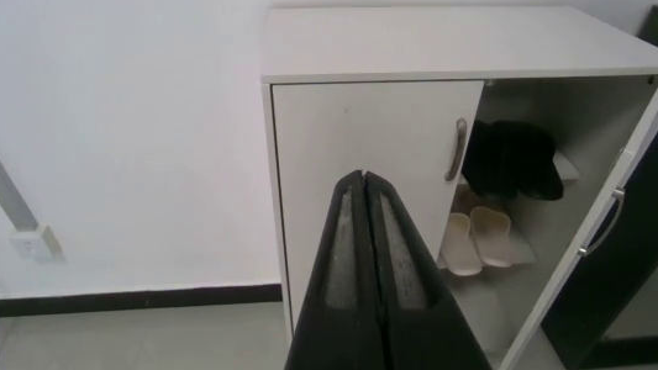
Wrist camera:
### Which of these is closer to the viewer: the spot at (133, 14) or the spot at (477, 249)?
the spot at (133, 14)

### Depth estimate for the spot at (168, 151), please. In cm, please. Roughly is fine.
about 75 centimeters

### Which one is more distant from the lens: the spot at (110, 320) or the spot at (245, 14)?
the spot at (110, 320)

